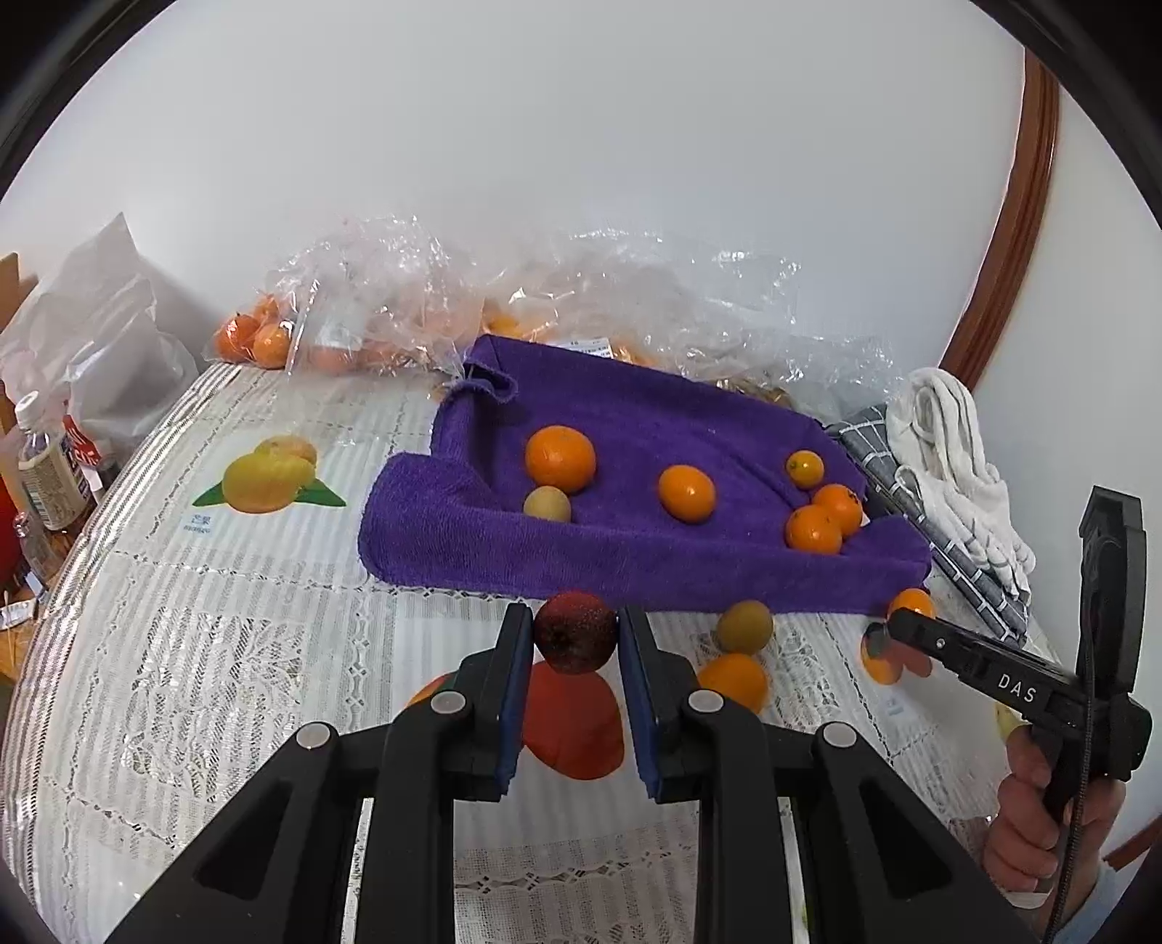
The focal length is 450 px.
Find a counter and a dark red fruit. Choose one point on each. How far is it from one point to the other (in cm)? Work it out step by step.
Counter: at (218, 654), depth ≈ 12.5 cm
Dark red fruit: at (576, 632), depth ≈ 11.3 cm
Difference in the image plane ≈ 14.0 cm
Depth difference = 12.5 - 11.3 = 1.2 cm
Distance = sqrt(difference in the image plane^2 + depth difference^2) = sqrt(14.0^2 + 1.2^2) = 14.1 cm
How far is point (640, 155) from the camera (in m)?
0.329
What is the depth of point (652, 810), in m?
0.134
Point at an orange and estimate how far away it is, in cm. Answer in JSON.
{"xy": [734, 681], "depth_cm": 15.9}
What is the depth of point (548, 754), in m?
0.144
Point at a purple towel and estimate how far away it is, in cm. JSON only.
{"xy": [640, 552], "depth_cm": 19.0}
